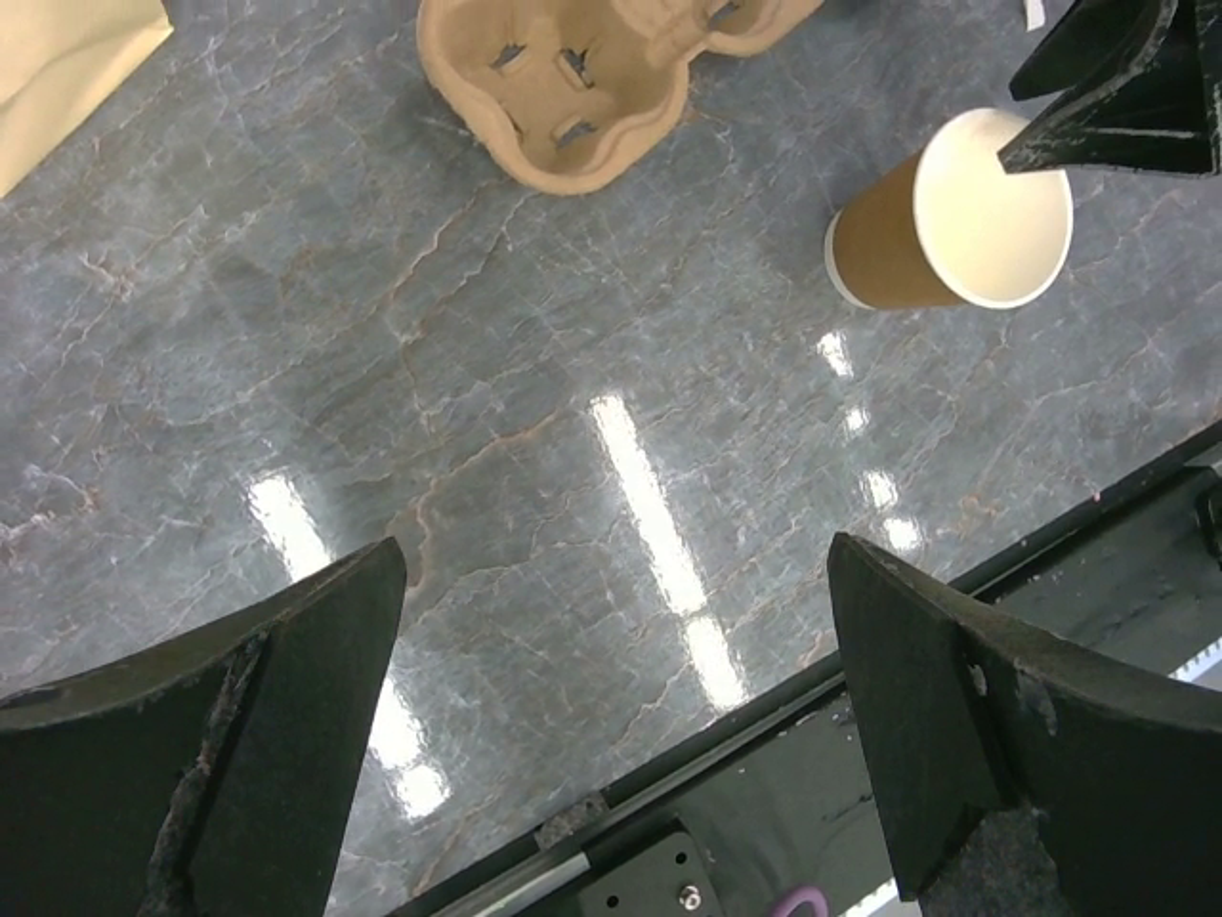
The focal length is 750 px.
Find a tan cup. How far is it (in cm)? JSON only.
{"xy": [951, 230], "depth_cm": 32.5}
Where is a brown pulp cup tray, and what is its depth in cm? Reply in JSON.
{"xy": [566, 86], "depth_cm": 35.7}
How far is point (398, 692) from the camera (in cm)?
34.5
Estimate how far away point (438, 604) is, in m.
0.349
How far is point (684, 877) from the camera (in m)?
0.382
